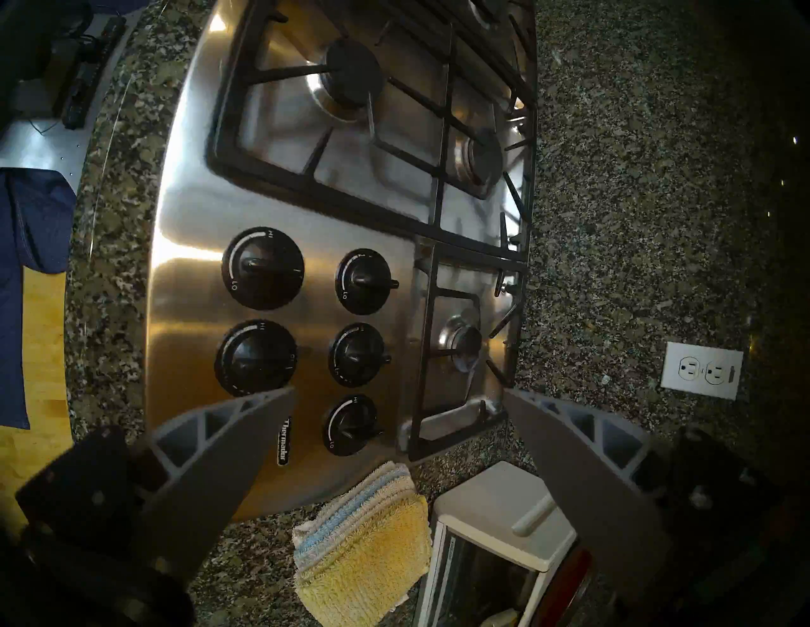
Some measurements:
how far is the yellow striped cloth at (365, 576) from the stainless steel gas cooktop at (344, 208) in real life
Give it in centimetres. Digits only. 34.2
